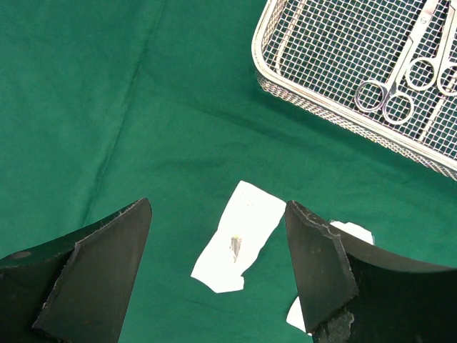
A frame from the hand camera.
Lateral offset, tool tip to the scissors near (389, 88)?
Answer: Centering the tool tip on the scissors near (389, 88) calls for a sideways translation of 0.148 meters right.
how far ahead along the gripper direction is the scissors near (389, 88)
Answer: Depth-wise, along the approach, the scissors near (389, 88) lies in front of the fingers by 0.134 meters.
